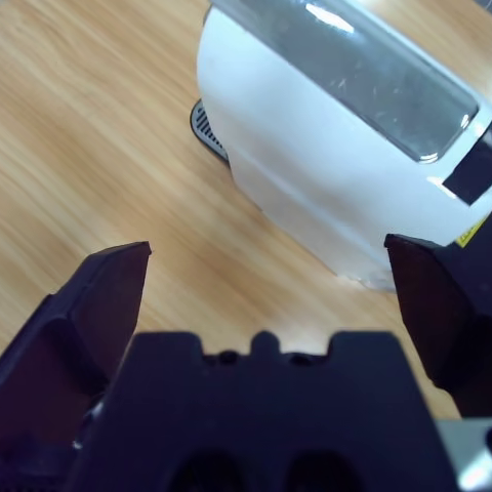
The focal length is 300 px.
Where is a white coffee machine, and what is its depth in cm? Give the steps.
Position in the image: (338, 155)
Edges: (205, 22), (466, 231)
Span in pixels = √((466 - 205)² + (231 - 22)²) = 334 px
Physical span ≈ 18.7 cm
Distance = focal length × physical span / span in pixels = 300 × 18.7 / 334 = 16.8 cm
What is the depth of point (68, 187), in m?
0.374
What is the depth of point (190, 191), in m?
0.378
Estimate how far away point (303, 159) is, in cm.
19.4
